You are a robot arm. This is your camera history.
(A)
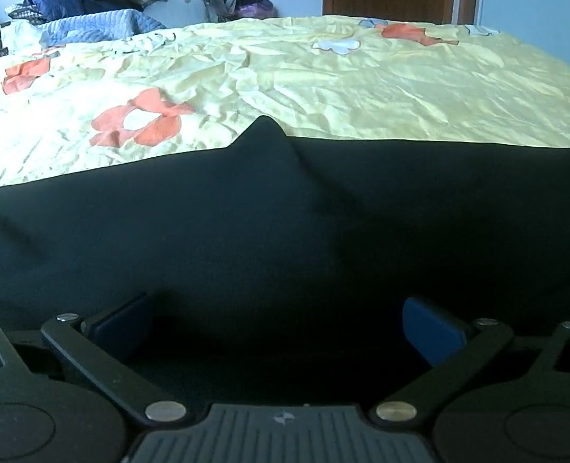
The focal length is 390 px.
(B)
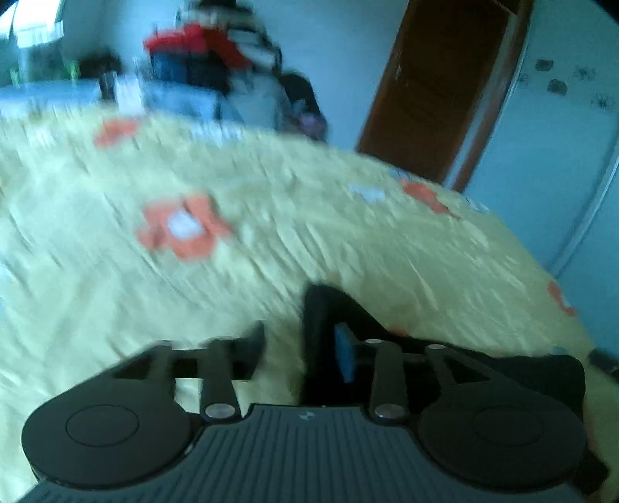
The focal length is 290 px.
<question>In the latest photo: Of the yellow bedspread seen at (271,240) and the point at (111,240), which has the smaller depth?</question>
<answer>The point at (111,240) is nearer the lens.</answer>
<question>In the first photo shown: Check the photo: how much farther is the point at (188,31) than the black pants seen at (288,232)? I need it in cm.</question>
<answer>33.6 cm behind.</answer>
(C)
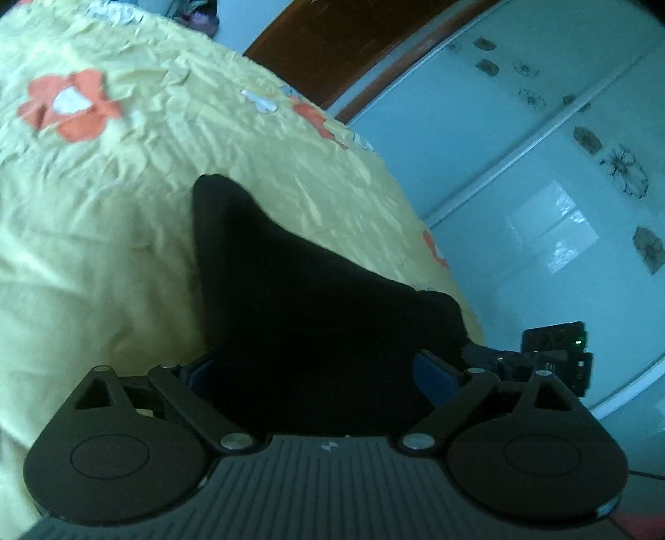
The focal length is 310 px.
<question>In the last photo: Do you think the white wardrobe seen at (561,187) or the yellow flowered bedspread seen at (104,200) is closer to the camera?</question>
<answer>The nearer one is the yellow flowered bedspread.</answer>
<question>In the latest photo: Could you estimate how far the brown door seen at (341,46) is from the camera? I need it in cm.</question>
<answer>Somewhere near 176.5 cm.</answer>
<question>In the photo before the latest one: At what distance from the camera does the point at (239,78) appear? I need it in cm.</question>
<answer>Maybe 148.0 cm.</answer>
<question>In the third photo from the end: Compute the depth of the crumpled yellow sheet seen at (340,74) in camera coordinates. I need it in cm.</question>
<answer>I'd say 32.6 cm.</answer>
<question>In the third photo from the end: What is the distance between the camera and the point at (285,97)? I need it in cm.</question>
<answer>I'd say 29.1 cm.</answer>
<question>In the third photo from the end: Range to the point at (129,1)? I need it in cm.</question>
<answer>Maybe 140.6 cm.</answer>
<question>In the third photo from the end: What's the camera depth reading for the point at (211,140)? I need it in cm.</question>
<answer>The depth is 24.8 cm.</answer>
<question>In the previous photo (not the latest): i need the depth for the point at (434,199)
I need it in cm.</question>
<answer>About 43.5 cm.</answer>
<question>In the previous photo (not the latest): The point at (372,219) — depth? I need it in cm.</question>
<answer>Its depth is about 31.5 cm.</answer>
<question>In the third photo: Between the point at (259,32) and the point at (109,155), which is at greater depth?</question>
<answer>It's the point at (259,32).</answer>
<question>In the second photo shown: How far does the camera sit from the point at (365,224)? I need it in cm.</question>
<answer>That's 30.2 cm.</answer>
